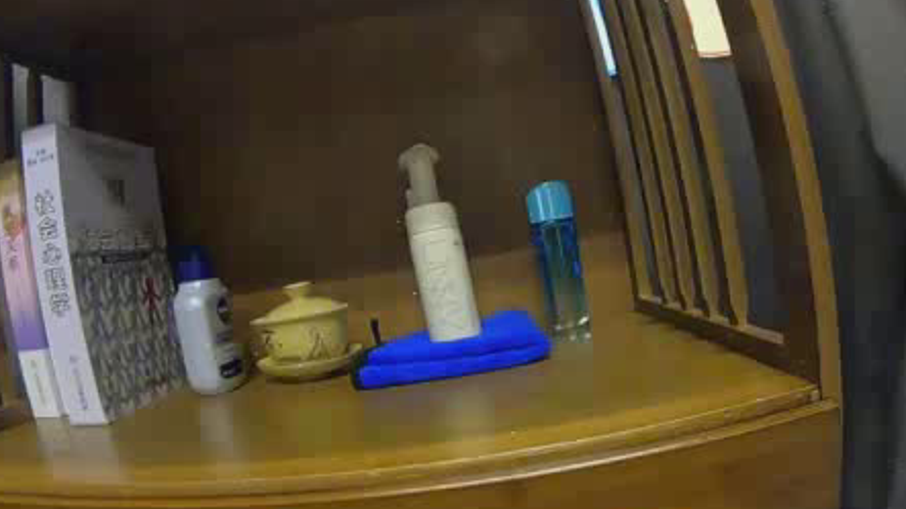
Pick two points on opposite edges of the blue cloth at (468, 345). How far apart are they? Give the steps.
Physical size ~ 13.0 cm
Opposite edges: (361, 366), (540, 332)
Size in pixels = sqrt((540 - 361)**2 + (366 - 332)**2) = 182 px
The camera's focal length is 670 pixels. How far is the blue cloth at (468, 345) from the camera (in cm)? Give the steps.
Distance = focal length * physical size / size in pixels = 670 * 13.0 / 182 = 47.9 cm
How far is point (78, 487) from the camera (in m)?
0.298
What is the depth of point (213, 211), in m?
0.641
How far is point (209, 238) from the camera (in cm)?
64.1
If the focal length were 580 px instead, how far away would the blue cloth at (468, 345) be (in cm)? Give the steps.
Distance = focal length * physical size / size in pixels = 580 * 13.0 / 182 = 41.4 cm
